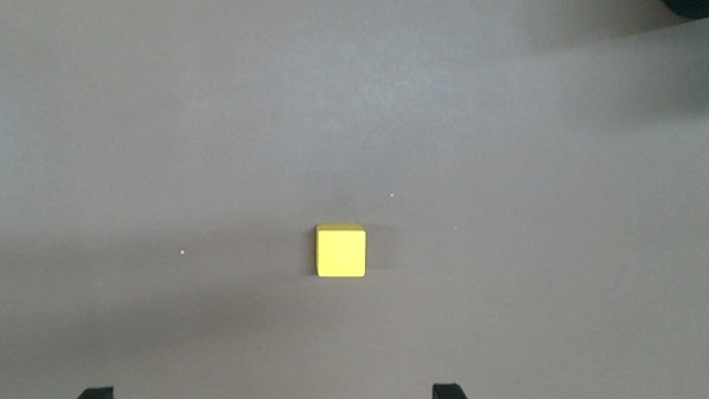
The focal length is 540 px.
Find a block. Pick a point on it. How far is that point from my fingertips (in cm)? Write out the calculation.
Where the fingertips would meet: at (274, 395), depth ≈ 16.4 cm
Block: at (341, 251), depth ≈ 57.5 cm
Ahead = object depth − fingertip depth = 57.5 − 16.4 = 41.1 cm
Right of the fingertips ≈ 4.5 cm
Down from the fingertips ≈ -0.4 cm
Distance = √(ahead² + right² + down²) = √(41.1² + 4.5² + (-0.4)²) = 41.3 cm
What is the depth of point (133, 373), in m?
0.626
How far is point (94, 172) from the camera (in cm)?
60.0
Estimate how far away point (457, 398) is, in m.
0.139
